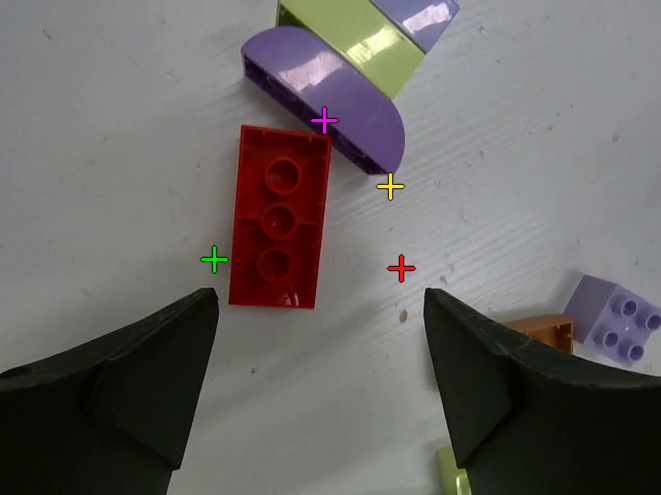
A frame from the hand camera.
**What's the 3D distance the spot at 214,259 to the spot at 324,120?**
Approx. 0.072m.

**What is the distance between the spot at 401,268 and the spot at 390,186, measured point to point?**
Approx. 0.036m.

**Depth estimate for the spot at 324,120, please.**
Approx. 0.132m.

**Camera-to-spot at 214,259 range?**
Approx. 0.163m.

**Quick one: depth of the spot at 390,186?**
Approx. 0.171m.

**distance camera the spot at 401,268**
Approx. 0.178m.

